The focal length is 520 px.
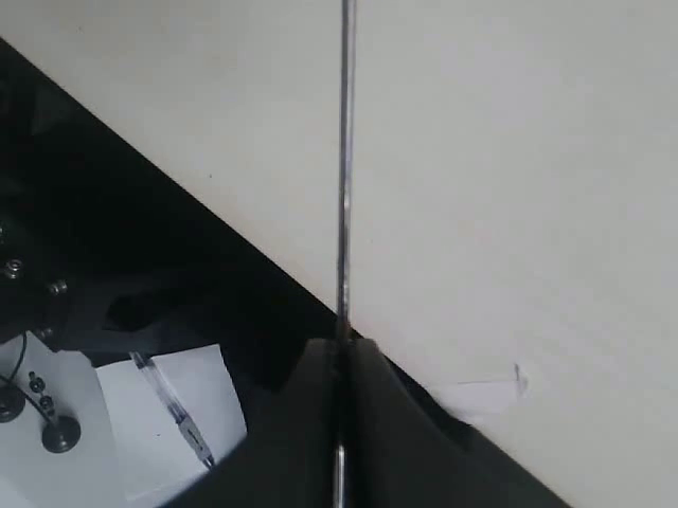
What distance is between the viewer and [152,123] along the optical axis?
26.2 cm

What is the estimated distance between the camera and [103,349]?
357 millimetres

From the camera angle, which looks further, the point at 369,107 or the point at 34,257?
the point at 34,257

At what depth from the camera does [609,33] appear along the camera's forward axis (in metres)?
0.171

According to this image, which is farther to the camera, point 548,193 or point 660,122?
point 548,193

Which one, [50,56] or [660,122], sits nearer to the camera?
[660,122]

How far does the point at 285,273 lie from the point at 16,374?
1.099ft

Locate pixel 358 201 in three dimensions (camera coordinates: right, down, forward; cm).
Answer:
(0.9, -1.4, 22.9)

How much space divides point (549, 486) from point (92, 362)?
37.5 centimetres

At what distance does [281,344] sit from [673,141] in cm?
24.5

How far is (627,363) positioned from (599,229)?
5.7 cm

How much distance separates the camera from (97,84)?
0.878 feet

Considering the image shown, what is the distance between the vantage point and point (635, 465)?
21.9 centimetres

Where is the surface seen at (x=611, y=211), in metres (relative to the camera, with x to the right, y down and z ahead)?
(0.099, -0.008, 0.189)

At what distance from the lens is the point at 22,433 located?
18.39 inches

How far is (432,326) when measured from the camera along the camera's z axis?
0.774ft

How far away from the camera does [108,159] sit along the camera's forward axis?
0.298 meters

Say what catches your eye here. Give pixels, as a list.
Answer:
- thin grey metal skewer (345, 160)
